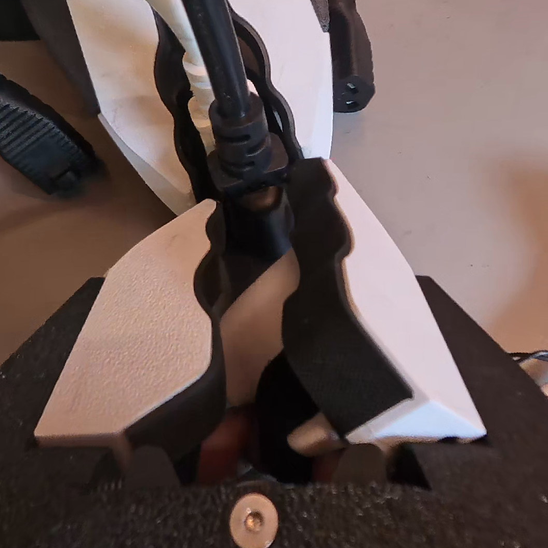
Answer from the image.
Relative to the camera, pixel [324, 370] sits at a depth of 7.5 centimeters.
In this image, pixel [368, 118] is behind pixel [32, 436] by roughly 12.5 centimeters.
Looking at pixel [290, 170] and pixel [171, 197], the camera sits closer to pixel [290, 170].
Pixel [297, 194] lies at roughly 12.3 centimeters from the camera.
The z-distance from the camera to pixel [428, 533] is 5.3 centimeters.
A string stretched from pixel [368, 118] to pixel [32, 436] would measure 17.7 centimeters.
